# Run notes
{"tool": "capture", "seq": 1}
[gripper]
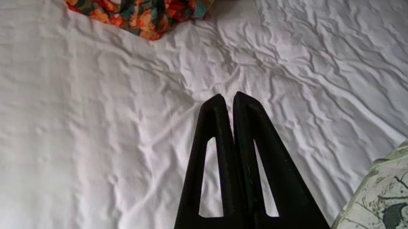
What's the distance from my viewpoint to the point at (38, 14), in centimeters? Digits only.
91

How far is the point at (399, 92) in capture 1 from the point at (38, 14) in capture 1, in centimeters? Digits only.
88

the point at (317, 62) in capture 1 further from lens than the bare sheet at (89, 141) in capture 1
Yes.

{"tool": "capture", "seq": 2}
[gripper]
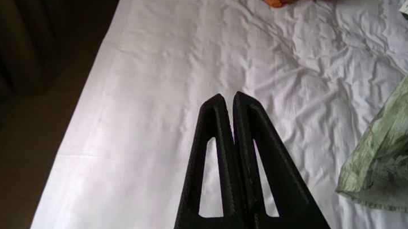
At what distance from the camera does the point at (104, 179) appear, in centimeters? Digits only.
67

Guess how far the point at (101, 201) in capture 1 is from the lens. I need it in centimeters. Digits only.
64

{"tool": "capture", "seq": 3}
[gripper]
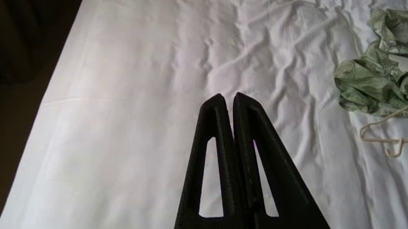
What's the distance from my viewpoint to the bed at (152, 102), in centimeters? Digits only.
64

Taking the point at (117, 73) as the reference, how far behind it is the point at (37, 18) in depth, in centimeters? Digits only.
81

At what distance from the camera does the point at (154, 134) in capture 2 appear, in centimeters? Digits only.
73

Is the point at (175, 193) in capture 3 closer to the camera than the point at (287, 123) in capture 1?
Yes.

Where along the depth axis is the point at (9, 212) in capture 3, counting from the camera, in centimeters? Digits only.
51

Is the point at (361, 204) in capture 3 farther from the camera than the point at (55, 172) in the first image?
No.

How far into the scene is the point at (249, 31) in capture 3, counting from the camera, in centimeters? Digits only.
76

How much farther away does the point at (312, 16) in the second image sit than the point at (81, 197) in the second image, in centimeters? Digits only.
34

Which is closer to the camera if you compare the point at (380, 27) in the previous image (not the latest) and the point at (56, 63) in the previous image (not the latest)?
point at (380, 27) in the previous image (not the latest)

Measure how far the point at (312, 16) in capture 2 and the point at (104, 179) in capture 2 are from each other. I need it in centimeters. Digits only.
69

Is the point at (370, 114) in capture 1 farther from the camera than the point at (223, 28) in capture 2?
No.

